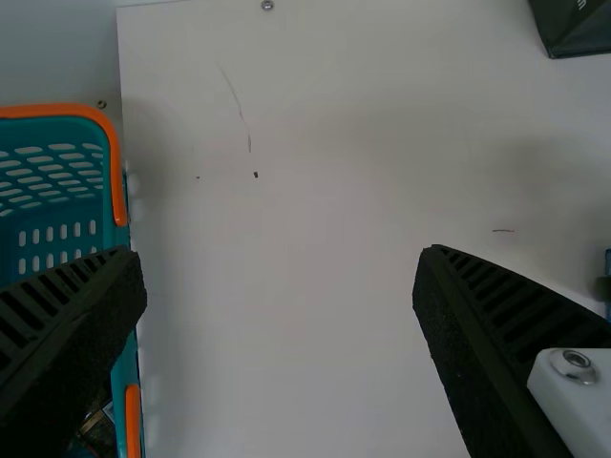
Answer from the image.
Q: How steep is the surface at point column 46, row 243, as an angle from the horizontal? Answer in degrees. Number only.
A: 1
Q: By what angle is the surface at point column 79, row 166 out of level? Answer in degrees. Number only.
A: 83
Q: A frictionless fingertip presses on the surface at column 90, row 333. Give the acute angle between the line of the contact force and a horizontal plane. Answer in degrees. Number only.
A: 1
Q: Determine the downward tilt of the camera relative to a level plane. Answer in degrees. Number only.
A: 77
